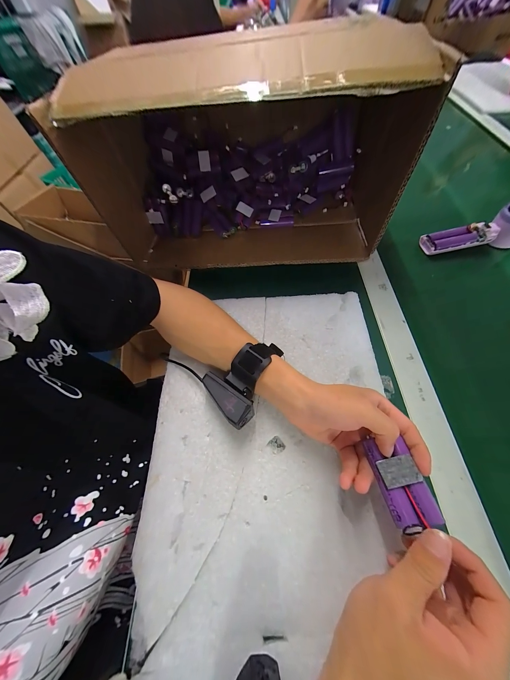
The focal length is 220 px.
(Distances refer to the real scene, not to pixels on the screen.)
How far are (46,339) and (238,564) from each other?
0.875 ft

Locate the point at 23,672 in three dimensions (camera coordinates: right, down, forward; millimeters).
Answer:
(-138, 199, 130)

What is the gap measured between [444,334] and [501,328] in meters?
0.12

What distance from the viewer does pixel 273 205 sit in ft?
1.43

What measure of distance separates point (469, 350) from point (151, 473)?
2.820ft

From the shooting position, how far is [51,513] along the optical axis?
0.18m

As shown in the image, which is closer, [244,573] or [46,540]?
[46,540]

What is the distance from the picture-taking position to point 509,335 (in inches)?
22.96

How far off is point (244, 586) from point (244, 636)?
0.096ft

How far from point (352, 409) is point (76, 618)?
0.26 m

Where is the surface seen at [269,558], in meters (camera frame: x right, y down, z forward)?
(0.014, 0.204, 0.203)

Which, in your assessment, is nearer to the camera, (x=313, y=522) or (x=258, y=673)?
(x=258, y=673)

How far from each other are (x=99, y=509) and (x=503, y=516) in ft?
3.02

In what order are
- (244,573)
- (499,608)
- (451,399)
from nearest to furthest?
(499,608) < (244,573) < (451,399)

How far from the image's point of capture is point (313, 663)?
0.564 ft

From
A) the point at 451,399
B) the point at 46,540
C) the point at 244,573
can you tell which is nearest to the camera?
the point at 46,540

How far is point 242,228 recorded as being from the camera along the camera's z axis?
42.5cm

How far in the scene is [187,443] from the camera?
9.93 inches

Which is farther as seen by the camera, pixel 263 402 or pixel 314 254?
pixel 314 254

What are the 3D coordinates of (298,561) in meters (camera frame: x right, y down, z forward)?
(0.040, 0.204, 0.201)

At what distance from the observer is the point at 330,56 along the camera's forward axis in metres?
0.30

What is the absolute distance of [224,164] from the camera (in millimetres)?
399

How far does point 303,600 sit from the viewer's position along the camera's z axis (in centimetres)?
18.9
